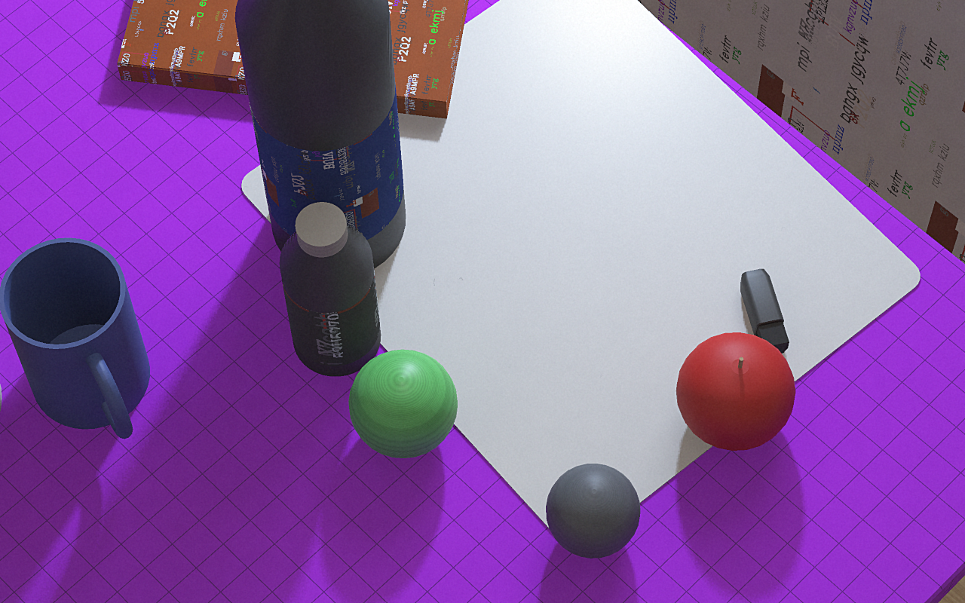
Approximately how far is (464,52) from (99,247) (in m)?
0.321

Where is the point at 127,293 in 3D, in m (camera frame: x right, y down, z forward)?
(-0.212, -0.005, 1.449)

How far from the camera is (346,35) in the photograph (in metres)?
1.352

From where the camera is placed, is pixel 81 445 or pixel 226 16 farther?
pixel 226 16

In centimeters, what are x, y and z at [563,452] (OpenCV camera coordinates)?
(5.0, 9.4, 150.3)

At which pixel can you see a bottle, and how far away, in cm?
[330,292], 143.9 cm

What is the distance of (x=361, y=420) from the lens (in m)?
1.463

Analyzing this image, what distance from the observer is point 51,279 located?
1487 mm

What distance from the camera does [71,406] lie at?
58.62 inches

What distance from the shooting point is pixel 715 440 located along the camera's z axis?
57.80 inches

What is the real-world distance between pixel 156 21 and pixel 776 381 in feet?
1.630

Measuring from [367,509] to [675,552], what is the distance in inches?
7.47

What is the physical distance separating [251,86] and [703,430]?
34.1 cm

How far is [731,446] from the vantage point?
1470 mm

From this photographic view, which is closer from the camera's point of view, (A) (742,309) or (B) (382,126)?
(B) (382,126)

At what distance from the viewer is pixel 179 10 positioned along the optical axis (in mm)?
1642

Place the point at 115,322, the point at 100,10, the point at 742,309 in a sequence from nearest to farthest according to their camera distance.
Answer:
the point at 115,322
the point at 742,309
the point at 100,10

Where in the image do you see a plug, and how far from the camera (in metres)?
(764, 308), 1.527 metres

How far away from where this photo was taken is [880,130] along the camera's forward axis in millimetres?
2156
